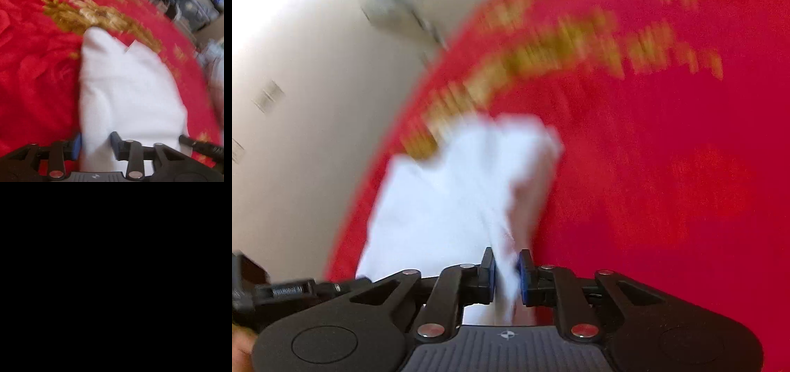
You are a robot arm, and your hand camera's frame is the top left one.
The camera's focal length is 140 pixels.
The distance between the camera and the small white garment located at (127, 90) comes out to 20.6 centimetres.
The distance between the camera and the point at (90, 81) comes out to 18.4 centimetres.
The distance between the camera and the point at (112, 13) comes out to 45.3 centimetres.
The distance between the camera and the point at (108, 84) comes out to 19.0 centimetres.
The distance between the camera and the point at (97, 139) comes out to 14.5 centimetres.
The distance between the camera and the point at (117, 100) comes out to 18.6 centimetres.
Relative to the camera, the point at (71, 125) sits at a depth of 17.7 centimetres.
